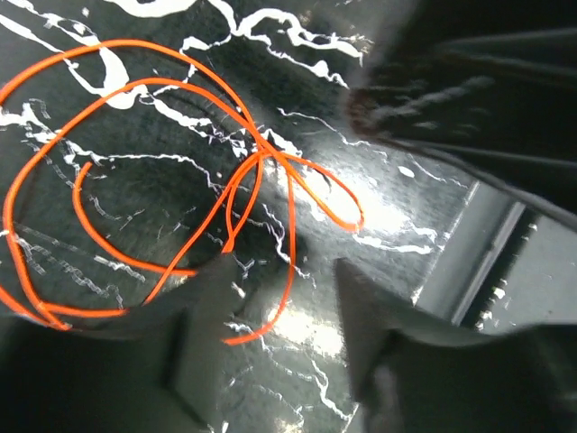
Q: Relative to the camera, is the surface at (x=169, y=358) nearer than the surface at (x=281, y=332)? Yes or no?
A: yes
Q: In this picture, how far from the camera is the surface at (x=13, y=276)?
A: Depth: 15.9 centimetres.
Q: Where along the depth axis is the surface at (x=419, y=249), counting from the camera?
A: The surface at (x=419, y=249) sits about 18.8 centimetres away.
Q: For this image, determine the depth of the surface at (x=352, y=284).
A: Estimated at 11.0 centimetres.
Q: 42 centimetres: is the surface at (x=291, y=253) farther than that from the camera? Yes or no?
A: no
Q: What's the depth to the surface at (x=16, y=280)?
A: It's 16.0 centimetres away.
